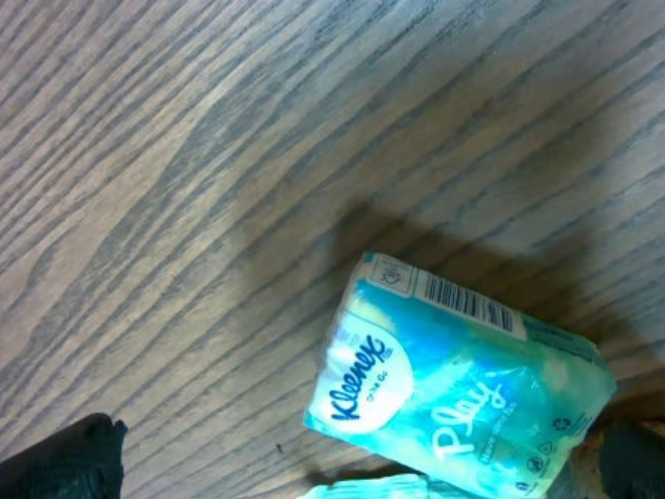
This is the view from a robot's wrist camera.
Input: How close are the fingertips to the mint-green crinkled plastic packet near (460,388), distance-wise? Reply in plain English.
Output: 4.0 centimetres in a straight line.
